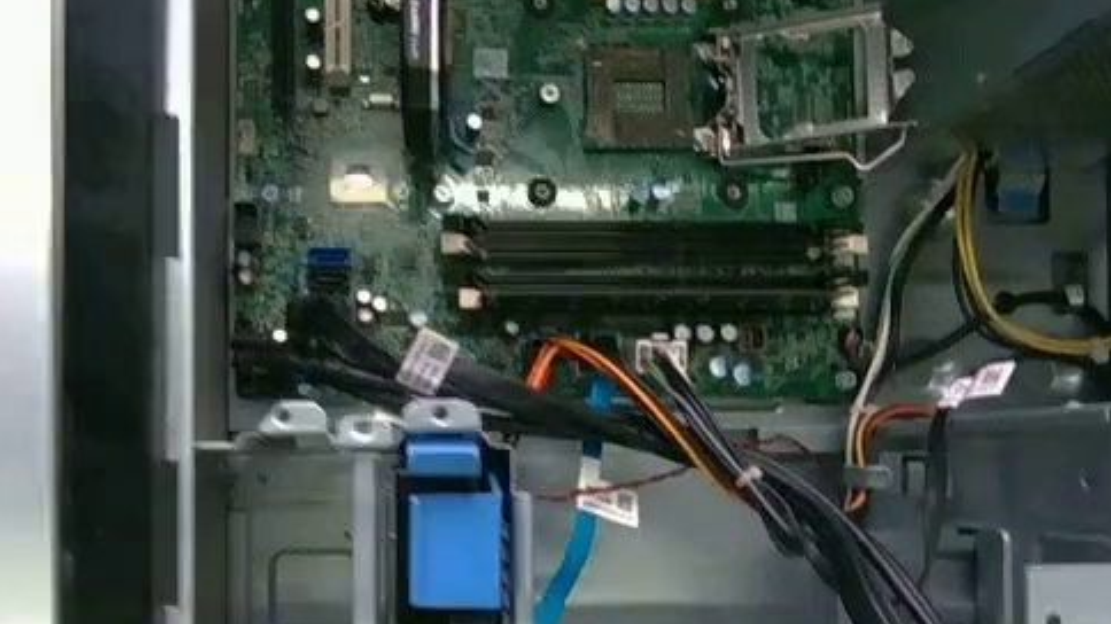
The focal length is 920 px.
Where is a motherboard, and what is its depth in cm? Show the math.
Pixel: (540, 108)
Edge pixels: (236, 133), (867, 143)
Apparent size = sqrt((867 - 236)**2 + (143 - 133)**2) = 631 px
Actual size ~ 23.9 cm
Depth = focal length * actual size / apparent size = 920 * 23.9 / 631 = 34.8 cm
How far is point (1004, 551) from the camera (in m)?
0.266
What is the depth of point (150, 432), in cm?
19.5
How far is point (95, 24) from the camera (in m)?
0.194
